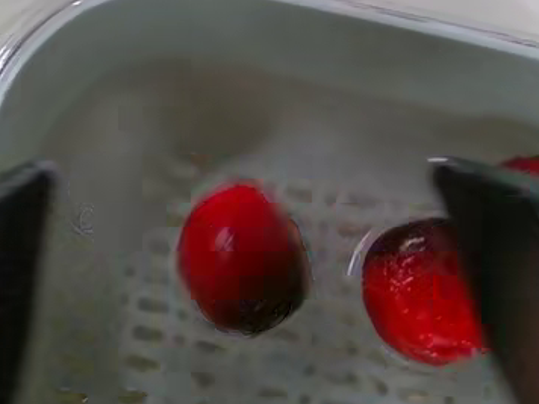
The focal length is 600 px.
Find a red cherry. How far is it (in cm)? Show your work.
Location: (243, 262)
Opposite edges: (203, 200), (280, 320)
Apparent size = sqrt((280 - 203)^2 + (320 - 200)^2) = 143 px
Actual size: about 3.0 cm
Depth = focal length * actual size / apparent size = 600 * 3.0 / 143 = 12.6 cm
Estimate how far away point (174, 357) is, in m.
0.149
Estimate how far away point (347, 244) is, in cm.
15.6
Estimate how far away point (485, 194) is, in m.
0.086
